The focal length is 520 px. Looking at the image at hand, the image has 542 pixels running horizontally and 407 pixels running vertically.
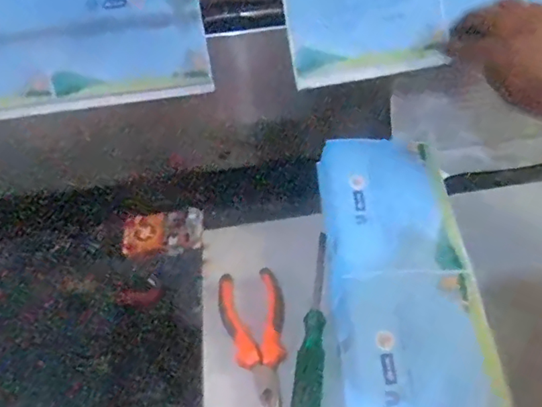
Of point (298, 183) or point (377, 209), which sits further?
point (298, 183)

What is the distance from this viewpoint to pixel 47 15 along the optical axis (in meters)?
0.505

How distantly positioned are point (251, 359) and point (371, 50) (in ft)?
1.006

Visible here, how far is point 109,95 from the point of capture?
53.3 cm

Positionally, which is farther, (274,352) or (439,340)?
(274,352)

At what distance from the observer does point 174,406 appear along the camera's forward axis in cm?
69.3

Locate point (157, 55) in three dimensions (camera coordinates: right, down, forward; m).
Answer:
(-0.110, -0.147, 0.520)

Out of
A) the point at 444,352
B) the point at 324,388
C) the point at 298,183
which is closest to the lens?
the point at 444,352

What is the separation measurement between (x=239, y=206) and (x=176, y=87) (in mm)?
210

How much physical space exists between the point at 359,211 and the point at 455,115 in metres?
0.208

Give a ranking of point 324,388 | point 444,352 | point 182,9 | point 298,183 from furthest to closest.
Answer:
point 298,183 → point 182,9 → point 324,388 → point 444,352

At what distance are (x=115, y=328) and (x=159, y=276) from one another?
93 millimetres

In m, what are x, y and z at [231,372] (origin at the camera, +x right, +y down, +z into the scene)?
(-0.031, 0.143, 0.450)

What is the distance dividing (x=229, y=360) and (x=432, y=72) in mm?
333

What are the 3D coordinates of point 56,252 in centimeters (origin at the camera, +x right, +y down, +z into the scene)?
(-26.7, 6.1, 68.4)

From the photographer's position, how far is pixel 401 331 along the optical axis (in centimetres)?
39.0

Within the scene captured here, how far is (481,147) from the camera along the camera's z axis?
598 millimetres

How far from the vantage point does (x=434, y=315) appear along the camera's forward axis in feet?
1.305

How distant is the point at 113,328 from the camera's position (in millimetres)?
701

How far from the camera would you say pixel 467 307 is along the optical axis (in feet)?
1.324

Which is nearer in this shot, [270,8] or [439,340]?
[439,340]

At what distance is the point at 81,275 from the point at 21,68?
0.277 metres

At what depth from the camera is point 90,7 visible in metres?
0.503
